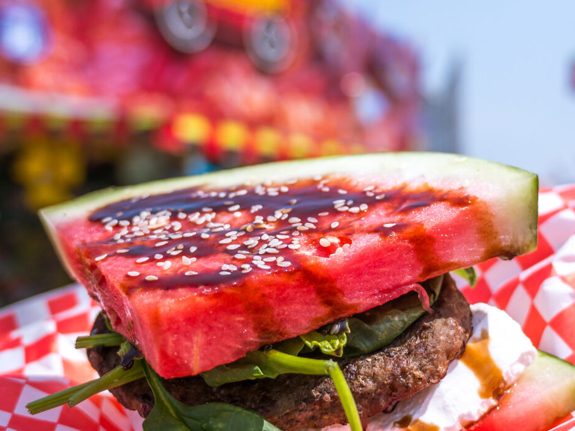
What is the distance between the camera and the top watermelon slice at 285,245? 22.7 centimeters
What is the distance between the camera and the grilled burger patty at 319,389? 22.5 centimeters
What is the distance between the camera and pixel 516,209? 24.2 centimeters
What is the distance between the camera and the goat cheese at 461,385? 24.7 centimeters
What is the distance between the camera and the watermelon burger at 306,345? 22.2 centimeters
